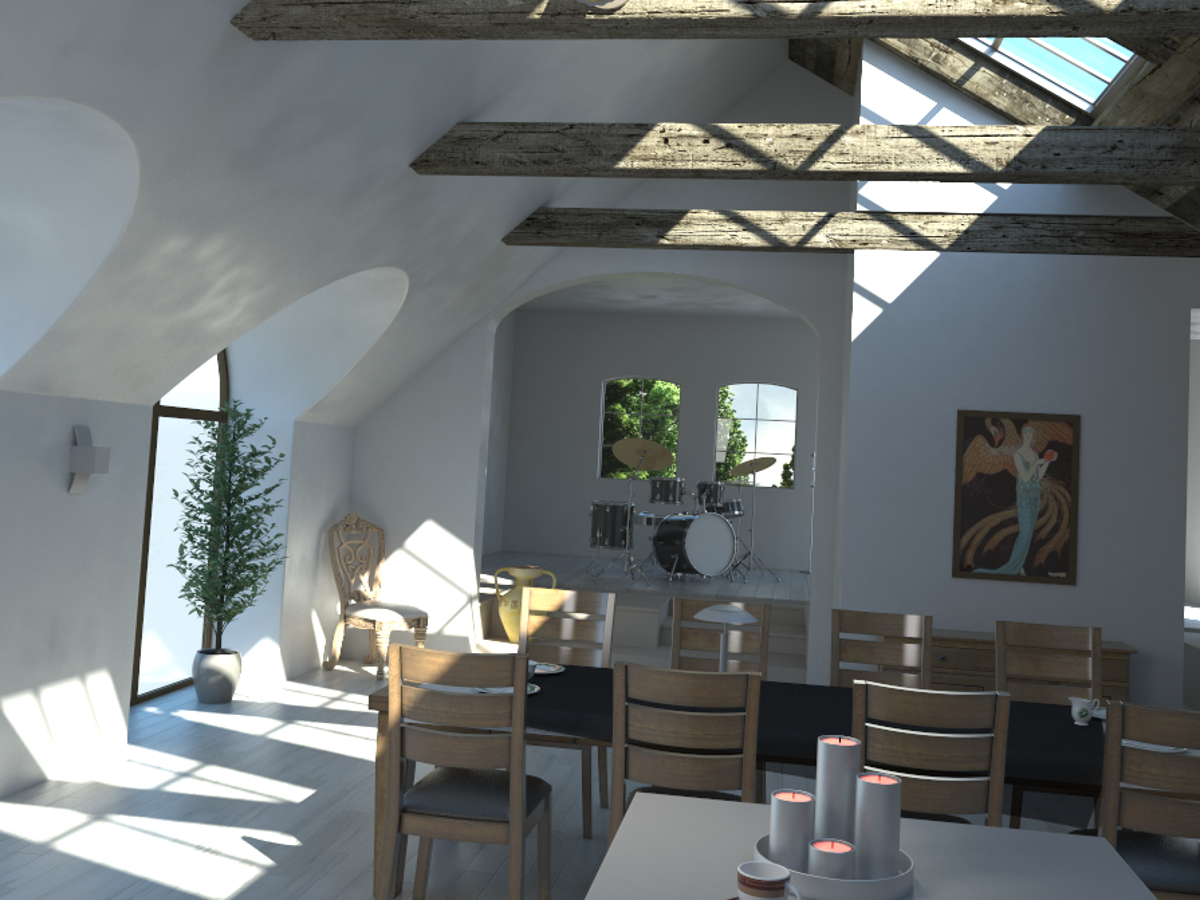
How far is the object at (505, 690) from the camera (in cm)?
454.1
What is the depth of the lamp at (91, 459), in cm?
575.2
